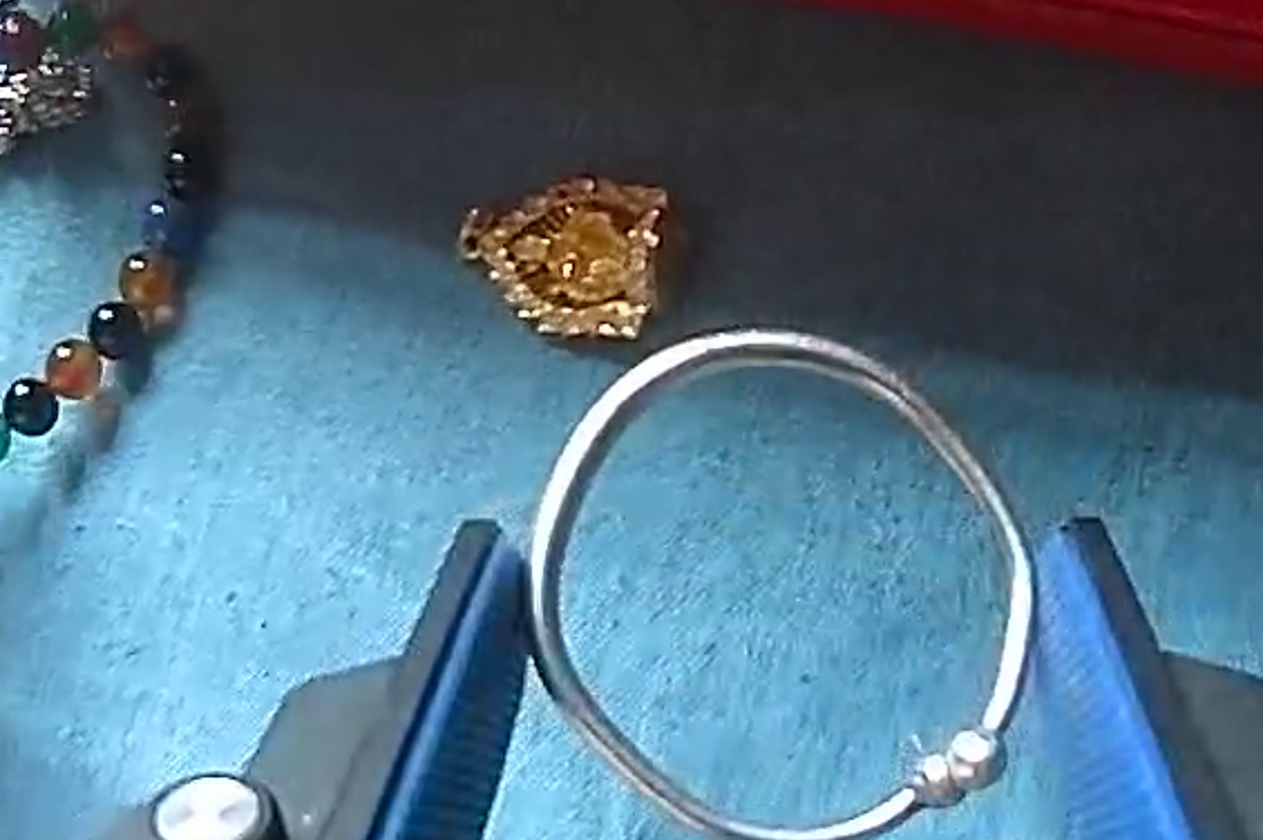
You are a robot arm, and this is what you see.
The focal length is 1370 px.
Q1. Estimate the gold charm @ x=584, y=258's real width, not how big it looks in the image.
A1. 2.0 cm.

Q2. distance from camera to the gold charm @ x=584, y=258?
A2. 16.2 cm.

